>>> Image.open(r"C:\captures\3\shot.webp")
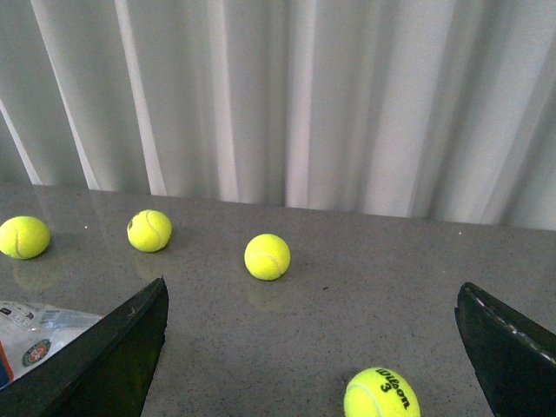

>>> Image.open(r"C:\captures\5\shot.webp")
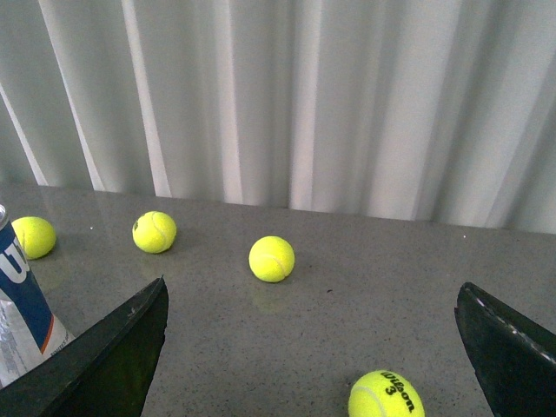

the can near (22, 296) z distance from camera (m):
0.27
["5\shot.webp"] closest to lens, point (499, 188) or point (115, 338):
point (115, 338)
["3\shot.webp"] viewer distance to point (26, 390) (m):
0.06
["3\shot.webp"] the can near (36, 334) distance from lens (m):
0.34
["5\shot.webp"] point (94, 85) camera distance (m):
0.62
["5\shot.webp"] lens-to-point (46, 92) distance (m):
0.66
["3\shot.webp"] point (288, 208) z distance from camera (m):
0.70
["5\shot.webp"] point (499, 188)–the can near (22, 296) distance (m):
0.71
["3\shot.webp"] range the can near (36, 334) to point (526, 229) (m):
0.78
